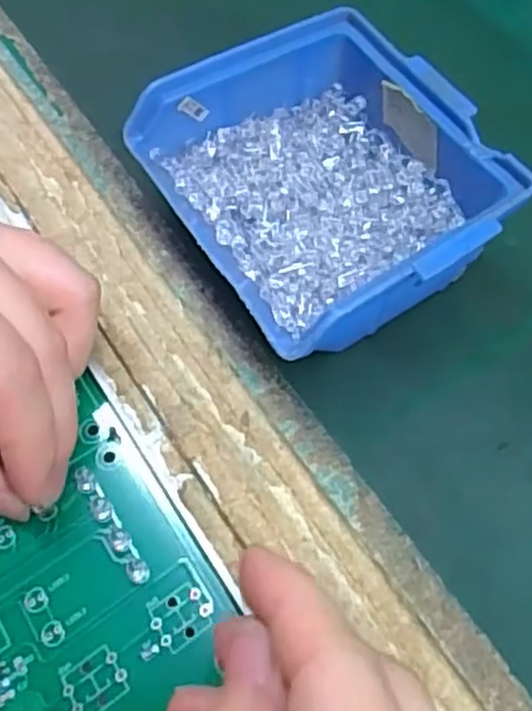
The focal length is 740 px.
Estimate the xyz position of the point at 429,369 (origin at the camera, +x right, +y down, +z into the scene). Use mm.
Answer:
(54, 4, 246)

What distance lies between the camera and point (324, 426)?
234 mm

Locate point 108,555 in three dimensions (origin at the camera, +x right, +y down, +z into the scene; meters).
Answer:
(-0.045, 0.056, 0.228)

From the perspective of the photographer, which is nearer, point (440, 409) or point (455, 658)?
point (455, 658)

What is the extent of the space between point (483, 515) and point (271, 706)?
9.5cm

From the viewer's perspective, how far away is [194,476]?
0.231 metres

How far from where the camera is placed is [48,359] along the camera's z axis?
0.205 m

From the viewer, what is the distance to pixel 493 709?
0.204 metres

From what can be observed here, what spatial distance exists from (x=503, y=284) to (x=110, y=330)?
0.450ft

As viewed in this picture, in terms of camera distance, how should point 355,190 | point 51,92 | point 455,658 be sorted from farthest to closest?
point 51,92 → point 355,190 → point 455,658

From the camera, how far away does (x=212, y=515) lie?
227 millimetres

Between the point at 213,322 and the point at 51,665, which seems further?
the point at 213,322

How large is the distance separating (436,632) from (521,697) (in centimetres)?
2.5

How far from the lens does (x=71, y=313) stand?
22.4cm

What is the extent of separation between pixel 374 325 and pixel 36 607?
12.8 centimetres

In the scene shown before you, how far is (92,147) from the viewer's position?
0.274 meters

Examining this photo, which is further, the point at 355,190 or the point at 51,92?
the point at 51,92

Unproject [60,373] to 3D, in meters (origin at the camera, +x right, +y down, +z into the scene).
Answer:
(-0.057, 0.004, 0.212)

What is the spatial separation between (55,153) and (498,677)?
22.2 cm

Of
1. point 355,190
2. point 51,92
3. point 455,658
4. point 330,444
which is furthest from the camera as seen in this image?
point 51,92

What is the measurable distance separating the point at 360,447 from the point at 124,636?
3.31 inches

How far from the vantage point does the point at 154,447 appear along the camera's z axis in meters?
0.237

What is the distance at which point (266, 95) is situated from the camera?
0.849 feet
